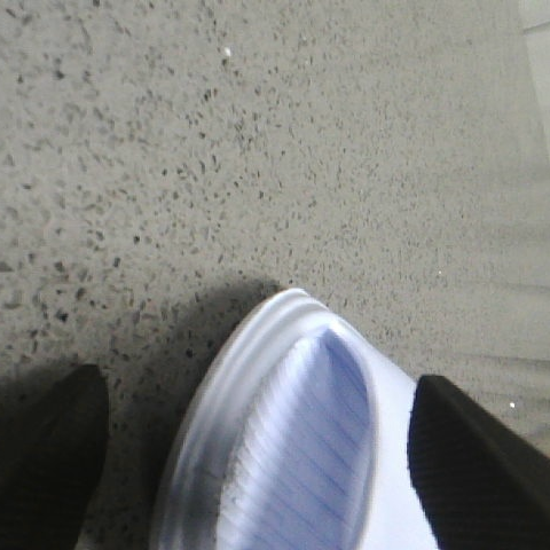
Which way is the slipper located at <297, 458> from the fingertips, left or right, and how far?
right: 1.1 centimeters
